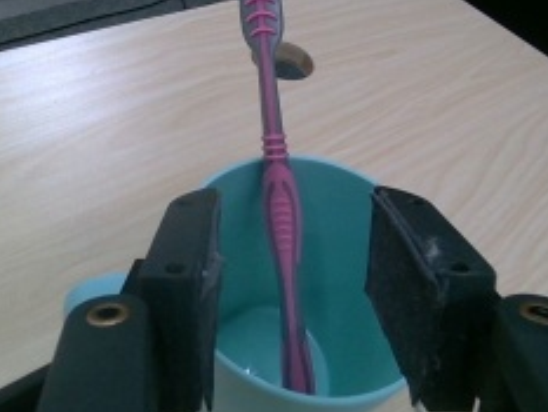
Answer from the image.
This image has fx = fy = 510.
Nearer to camera: pixel (544, 111), or pixel (48, 206)?
Pixel (48, 206)
hey which is further back, pixel (459, 57) or pixel (488, 147)
Pixel (459, 57)
Please compare pixel (10, 399) and pixel (130, 154) and say which is nearer to the camera.
Pixel (10, 399)
Give me the range from the camera to pixel (422, 107).
Approximately 39.2 cm
